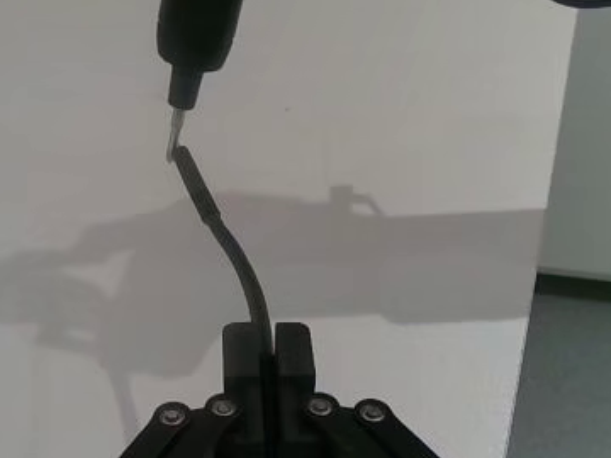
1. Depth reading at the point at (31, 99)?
Close to 0.378 metres.
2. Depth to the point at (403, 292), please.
0.288 metres or so.
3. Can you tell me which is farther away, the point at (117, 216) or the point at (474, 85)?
The point at (474, 85) is the more distant one.
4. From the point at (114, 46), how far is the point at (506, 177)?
About 0.245 metres.
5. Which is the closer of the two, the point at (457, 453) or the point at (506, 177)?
The point at (457, 453), I think.
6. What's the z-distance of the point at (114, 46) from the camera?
Close to 0.416 metres.
